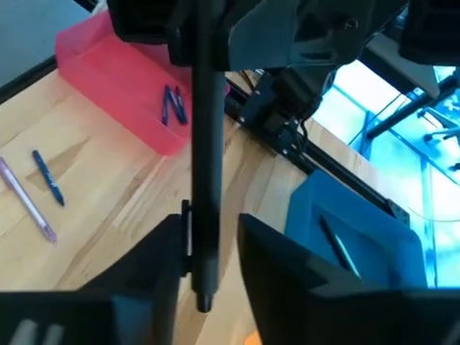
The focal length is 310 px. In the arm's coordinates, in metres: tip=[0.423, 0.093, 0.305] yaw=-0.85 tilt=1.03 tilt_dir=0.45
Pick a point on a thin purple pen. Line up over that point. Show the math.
Thin purple pen: pixel (0, 166)
Spot straight below the gripper: (78, 334)
Gap right in the picture: about -0.135 m
Gap up in the picture: about 0.185 m
Picture right, in the arm's axes = (cos(yaw), sin(yaw)) = (cos(-0.85), sin(-0.85)) = (0.660, -0.751)
Picture up, in the arm's axes = (-sin(yaw), cos(yaw)) = (0.751, 0.660)
Move = gap right * picture right + gap up * picture up = -0.135 * (0.660, -0.751) + 0.185 * (0.751, 0.660) = (0.050, 0.223) m
Target = tip + move = (0.423, 0.093) + (0.050, 0.223) = (0.473, 0.316) m
Length of the move = sqrt(0.050^2 + 0.223^2) = 0.229 m
Lined up to begin with (within 0.02 m)? 0.229 >= 0.02, so no
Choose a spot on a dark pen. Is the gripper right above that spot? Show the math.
Dark pen: pixel (38, 159)
Spot straight below the gripper: (78, 334)
Gap right in the picture: about -0.093 m
Gap up in the picture: about 0.206 m
Picture right, in the arm's axes = (cos(yaw), sin(yaw)) = (cos(-0.85), sin(-0.85)) = (0.660, -0.751)
Picture up, in the arm's axes = (-sin(yaw), cos(yaw)) = (0.751, 0.660)
Move = gap right * picture right + gap up * picture up = -0.093 * (0.660, -0.751) + 0.206 * (0.751, 0.660) = (0.093, 0.206) m
Target = tip + move = (0.423, 0.093) + (0.093, 0.206) = (0.516, 0.299) m
Length of the move = sqrt(0.093^2 + 0.206^2) = 0.226 m
Lined up (within 0.02 m)? 0.226 >= 0.02, so no
